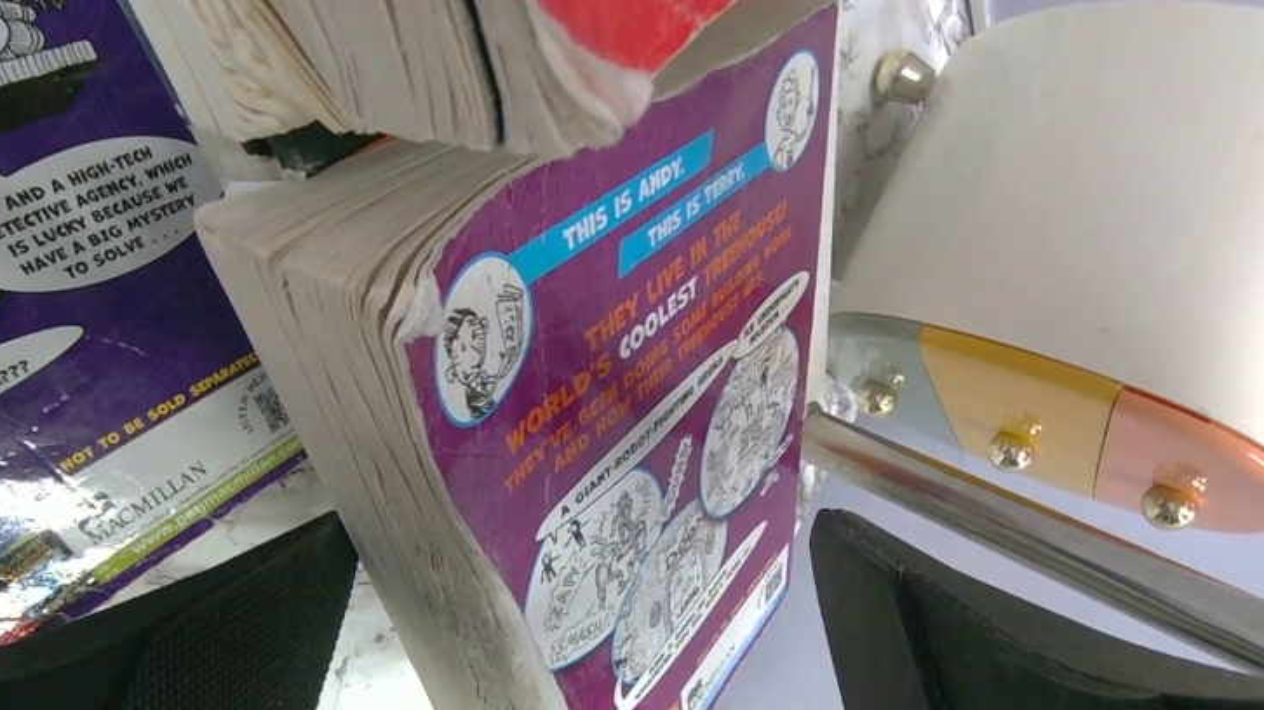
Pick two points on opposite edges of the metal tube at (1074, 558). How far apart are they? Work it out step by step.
True size ≈ 2.3 cm
Opposite edges: (1065, 581), (1088, 526)
Size in the image = sqrt((1088 - 1065)^2 + (581 - 526)^2) = 60 px
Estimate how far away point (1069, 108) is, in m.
0.332
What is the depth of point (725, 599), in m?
0.223
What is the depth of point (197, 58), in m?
0.078
